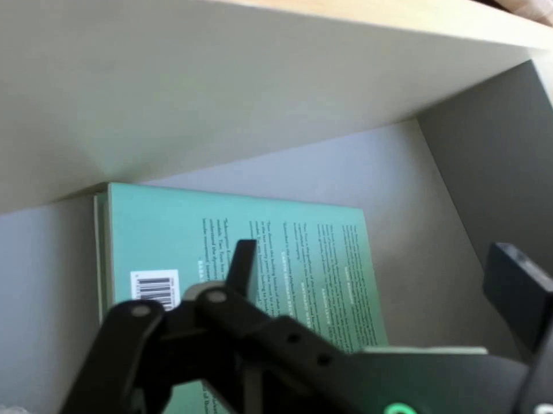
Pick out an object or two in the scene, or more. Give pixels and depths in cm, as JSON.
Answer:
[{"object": "drawer", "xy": [513, 172], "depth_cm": 52.0}, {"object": "book", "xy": [297, 253], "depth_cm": 32.7}]

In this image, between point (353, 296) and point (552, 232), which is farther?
point (552, 232)

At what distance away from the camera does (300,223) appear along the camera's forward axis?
0.338 metres

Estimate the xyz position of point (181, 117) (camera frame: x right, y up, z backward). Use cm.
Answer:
(-4.2, 4.0, -18.9)

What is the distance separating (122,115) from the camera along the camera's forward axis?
0.531 ft

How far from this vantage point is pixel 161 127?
19.2cm

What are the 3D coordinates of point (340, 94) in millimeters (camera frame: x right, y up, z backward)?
(41, 72, -269)

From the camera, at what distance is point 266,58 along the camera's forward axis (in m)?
0.164

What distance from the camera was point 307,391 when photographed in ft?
0.256

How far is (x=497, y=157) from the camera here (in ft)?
1.733

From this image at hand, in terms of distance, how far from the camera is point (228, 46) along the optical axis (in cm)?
14.1

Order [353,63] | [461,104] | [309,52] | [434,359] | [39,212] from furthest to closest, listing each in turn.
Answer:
1. [461,104]
2. [39,212]
3. [353,63]
4. [309,52]
5. [434,359]

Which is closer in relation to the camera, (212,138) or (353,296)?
(212,138)

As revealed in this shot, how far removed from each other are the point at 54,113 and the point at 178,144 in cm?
9.2

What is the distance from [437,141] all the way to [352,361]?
1.796 feet

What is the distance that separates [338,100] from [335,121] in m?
0.070

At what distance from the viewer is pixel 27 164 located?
171 millimetres

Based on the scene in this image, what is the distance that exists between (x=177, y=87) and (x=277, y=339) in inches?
4.10
